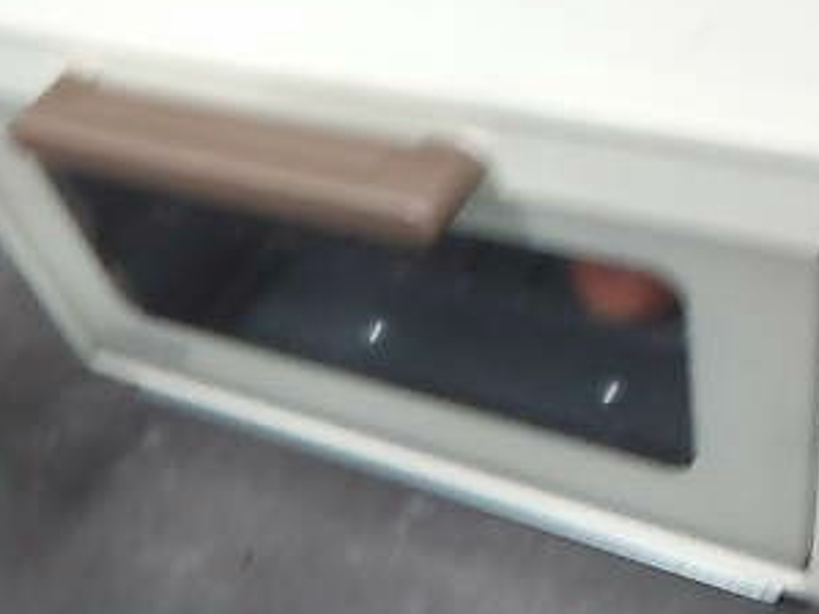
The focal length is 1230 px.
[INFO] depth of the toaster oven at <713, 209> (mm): 271
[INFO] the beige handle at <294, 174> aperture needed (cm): 2.3
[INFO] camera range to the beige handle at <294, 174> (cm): 29.8
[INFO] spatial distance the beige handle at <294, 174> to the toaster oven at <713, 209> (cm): 9.8
